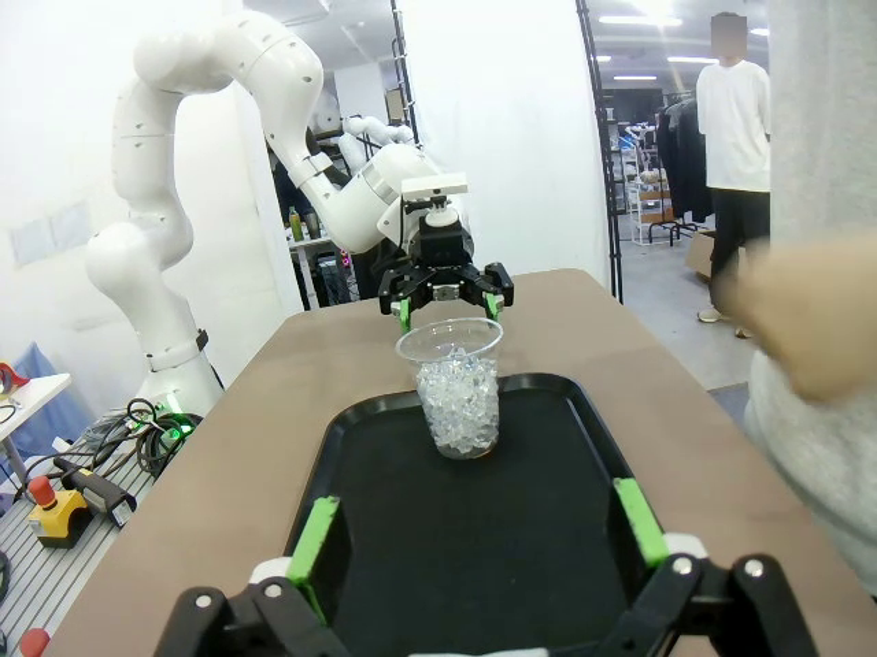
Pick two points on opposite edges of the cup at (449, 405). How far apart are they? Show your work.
Physical size ≈ 12.5 cm
Endpoints: (449, 320), (449, 457)
Apparent size = 457 - 320 = 137 px
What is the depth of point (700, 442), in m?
0.385
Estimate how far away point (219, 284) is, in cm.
188.6
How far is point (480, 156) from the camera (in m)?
2.396
